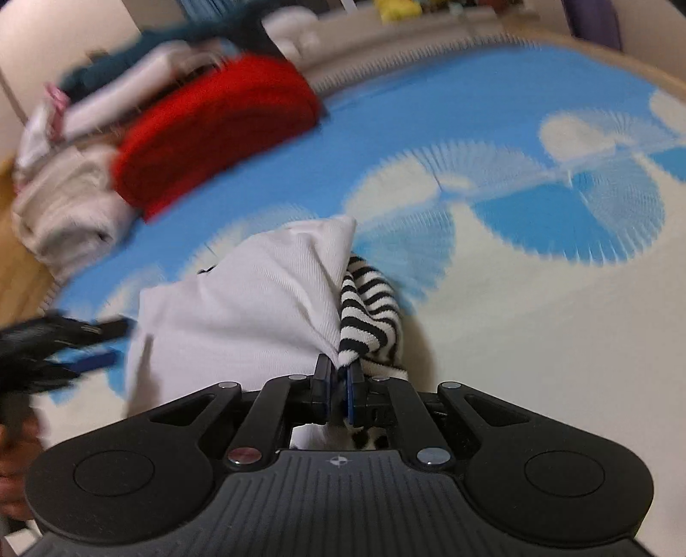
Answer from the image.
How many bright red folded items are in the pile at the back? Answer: There is one bright red folded item.
What distance is pixel 70,273 from the camera at, in cm? Answer: 88.1
Compute the norm of the vector from the folded red knit at 214,128 to pixel 84,227. Use cm. Answer: 54.9
What's the camera's distance to the folded red knit at 214,128, in cm? Answer: 66.3
the depth at pixel 84,227, in cm? Answer: 75.6
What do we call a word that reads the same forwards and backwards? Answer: A word that reads the same both ways is called a palindrome.
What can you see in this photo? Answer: I can see a black gripper holding white and striped cloth, a patterned bed sheet, a pile of folded fabrics, and part of a hand holding another black device.
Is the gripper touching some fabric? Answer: Yes, it is.
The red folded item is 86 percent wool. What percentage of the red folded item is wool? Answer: 86 percent.
